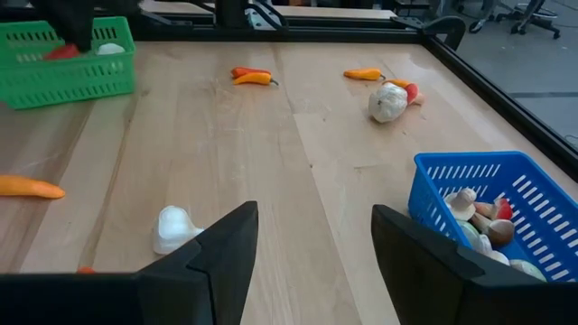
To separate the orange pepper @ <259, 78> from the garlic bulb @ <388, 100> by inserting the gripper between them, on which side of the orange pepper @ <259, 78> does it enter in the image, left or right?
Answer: Right
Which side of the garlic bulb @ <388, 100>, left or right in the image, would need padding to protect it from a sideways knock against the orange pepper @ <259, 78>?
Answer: Left
